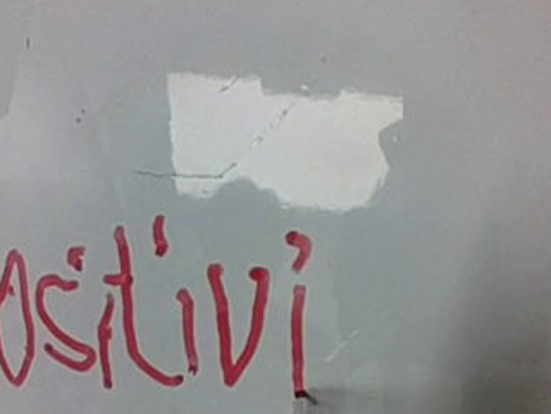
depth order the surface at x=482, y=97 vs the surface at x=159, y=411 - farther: The surface at x=159, y=411
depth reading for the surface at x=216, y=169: 14 centimeters
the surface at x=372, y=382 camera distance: 13 centimeters
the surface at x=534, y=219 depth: 12 centimeters
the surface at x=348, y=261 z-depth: 13 centimeters
